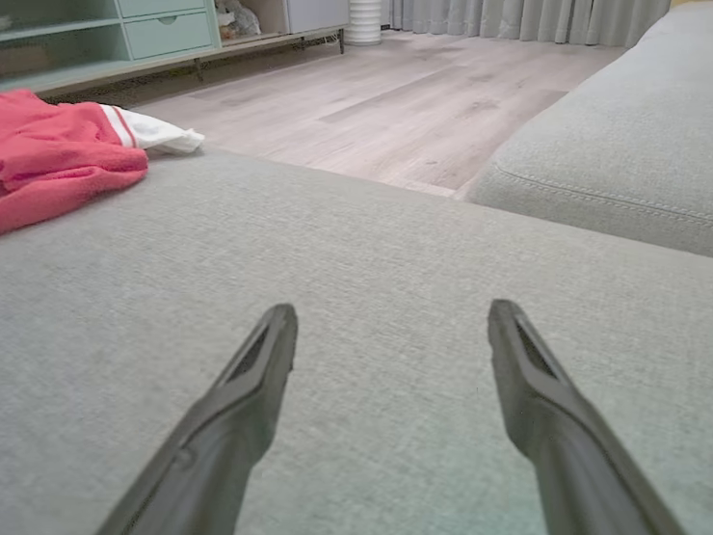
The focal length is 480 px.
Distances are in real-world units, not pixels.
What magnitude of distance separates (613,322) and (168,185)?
30.6 cm

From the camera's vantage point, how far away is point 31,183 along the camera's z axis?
1.012ft

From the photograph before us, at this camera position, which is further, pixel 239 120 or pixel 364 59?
pixel 364 59

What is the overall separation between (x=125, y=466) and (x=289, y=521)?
58 mm

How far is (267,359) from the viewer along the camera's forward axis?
0.294 ft

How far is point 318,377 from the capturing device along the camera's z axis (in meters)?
0.175

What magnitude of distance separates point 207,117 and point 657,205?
1.769 m

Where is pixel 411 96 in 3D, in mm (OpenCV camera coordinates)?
(237, -728, 2031)

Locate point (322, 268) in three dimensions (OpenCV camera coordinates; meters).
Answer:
(-0.017, 0.001, 0.240)

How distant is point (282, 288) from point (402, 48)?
316.4 cm

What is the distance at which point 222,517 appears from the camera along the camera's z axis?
0.222 feet

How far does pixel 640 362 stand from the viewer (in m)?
0.172

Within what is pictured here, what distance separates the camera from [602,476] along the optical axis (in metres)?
0.062

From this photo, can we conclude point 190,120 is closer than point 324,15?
Yes

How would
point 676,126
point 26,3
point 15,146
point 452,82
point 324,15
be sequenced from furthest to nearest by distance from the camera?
point 324,15 > point 452,82 > point 26,3 > point 676,126 > point 15,146

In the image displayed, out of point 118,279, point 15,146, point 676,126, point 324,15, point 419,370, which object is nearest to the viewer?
point 419,370

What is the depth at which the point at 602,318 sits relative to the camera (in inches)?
7.74

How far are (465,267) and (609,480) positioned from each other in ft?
0.595

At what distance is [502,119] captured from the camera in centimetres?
172.4

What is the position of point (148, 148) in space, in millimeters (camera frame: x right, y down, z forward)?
(-183, -104, 432)

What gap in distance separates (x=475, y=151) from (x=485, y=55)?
1679 millimetres

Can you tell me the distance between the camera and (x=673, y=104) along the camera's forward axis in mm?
529

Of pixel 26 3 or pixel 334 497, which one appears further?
pixel 26 3
